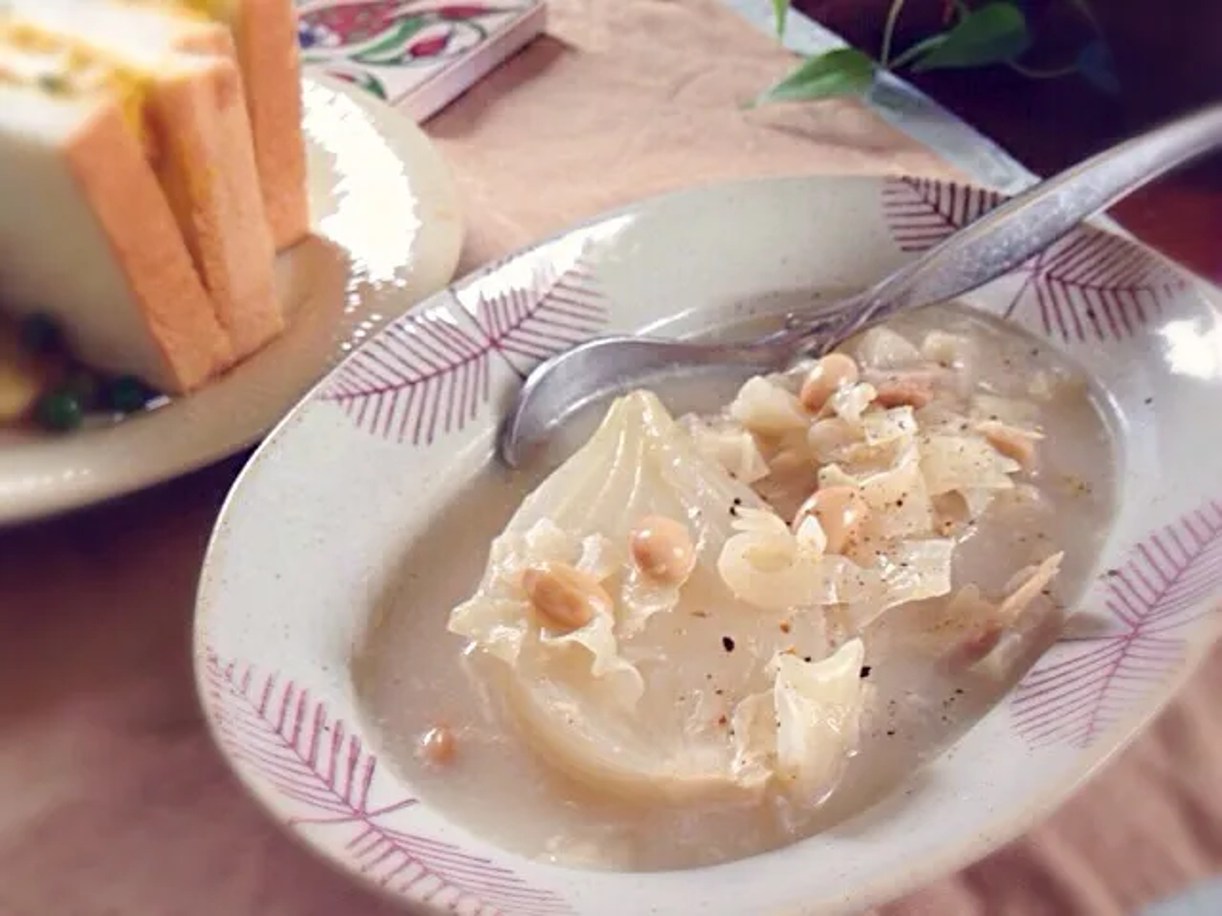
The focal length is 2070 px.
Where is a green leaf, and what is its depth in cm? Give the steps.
Location: (823, 77)
Opposite edges: (752, 104), (876, 64)
Size in the image = √((876 - 752)² + (104 - 64)²) = 130 px
Physical size ≈ 3.7 cm
Depth = focal length × physical size / size in the image = 2070 × 3.7 / 130 = 58.9 cm
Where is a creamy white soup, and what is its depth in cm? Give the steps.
Location: (746, 601)
Opposite edges: (396, 762), (1108, 435)
Size in the image = √((1108 - 396)² + (762 - 435)²) = 784 px
Physical size ≈ 15.4 cm
Depth = focal length × physical size / size in the image = 2070 × 15.4 / 784 = 40.7 cm
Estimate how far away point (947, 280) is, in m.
0.469
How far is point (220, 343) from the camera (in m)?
0.483
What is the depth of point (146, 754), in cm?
40.5
